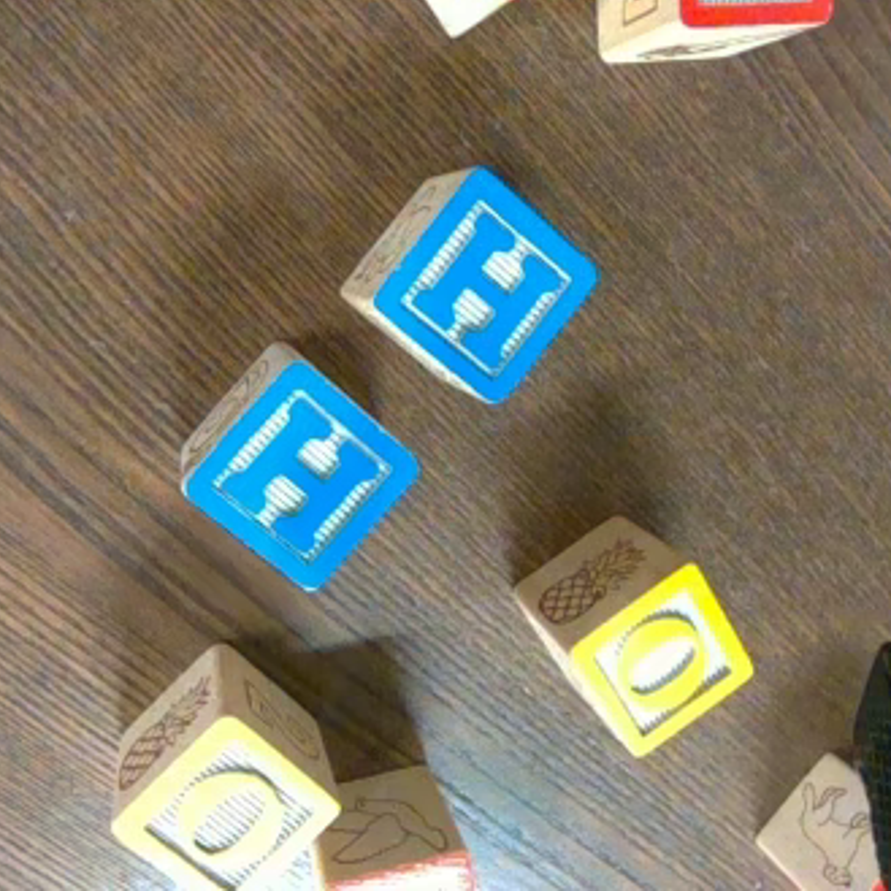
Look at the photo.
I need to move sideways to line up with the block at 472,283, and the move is 2 centimeters to the right.
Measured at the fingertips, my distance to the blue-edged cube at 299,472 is 6 centimeters.
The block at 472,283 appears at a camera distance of 15 centimeters.
